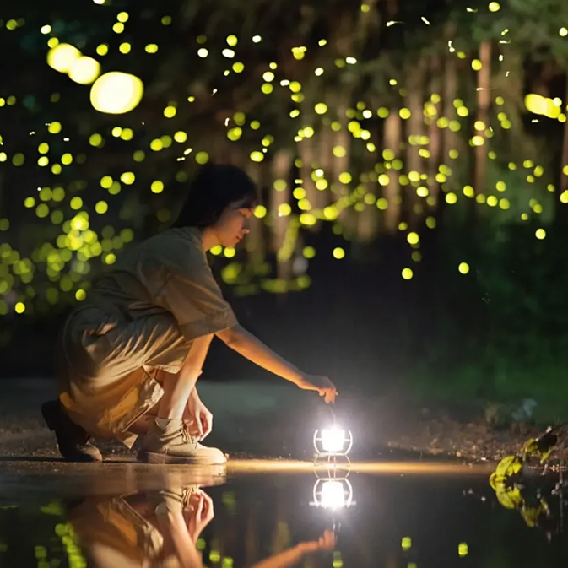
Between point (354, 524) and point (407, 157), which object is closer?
point (354, 524)

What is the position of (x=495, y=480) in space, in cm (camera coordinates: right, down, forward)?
(96, 89, 706)

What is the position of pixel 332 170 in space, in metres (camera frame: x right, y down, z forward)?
(0.31, -0.73, 9.93)

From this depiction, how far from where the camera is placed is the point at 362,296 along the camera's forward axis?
13842 mm

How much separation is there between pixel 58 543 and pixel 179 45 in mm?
5204

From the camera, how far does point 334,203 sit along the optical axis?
1006 cm

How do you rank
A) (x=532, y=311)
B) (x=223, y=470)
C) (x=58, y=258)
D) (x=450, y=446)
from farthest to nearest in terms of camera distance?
(x=532, y=311) → (x=58, y=258) → (x=450, y=446) → (x=223, y=470)

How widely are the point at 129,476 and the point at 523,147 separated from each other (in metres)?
4.25

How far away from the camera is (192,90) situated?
388 inches

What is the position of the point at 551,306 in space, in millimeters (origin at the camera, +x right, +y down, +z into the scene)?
(2185, 186, 12691)

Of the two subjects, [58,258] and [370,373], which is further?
[370,373]

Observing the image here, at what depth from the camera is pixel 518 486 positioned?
703 cm

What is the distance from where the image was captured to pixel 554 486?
7044 millimetres

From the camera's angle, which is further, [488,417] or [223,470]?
[488,417]

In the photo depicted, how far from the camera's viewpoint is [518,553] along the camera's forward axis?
17.3ft

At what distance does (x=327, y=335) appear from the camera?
46.5ft

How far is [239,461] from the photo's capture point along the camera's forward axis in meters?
8.03

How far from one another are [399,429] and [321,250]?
4120 millimetres

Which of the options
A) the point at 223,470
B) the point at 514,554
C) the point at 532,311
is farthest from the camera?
the point at 532,311

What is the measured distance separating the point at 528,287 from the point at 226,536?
7.41 meters

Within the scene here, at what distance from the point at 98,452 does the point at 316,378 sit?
1.37 meters

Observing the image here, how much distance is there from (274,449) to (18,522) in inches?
121

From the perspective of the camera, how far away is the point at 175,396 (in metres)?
7.76
